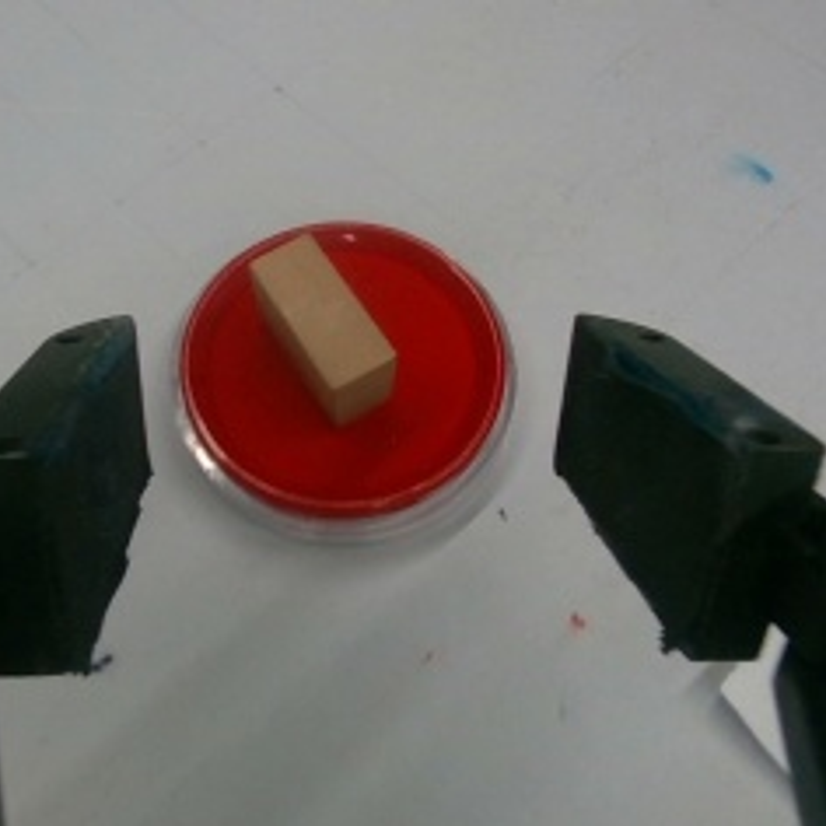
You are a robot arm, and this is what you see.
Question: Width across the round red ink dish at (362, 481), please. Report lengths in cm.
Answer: 7.6 cm

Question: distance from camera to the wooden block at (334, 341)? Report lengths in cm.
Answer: 15.2 cm

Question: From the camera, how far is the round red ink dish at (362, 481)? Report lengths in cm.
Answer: 16.6 cm

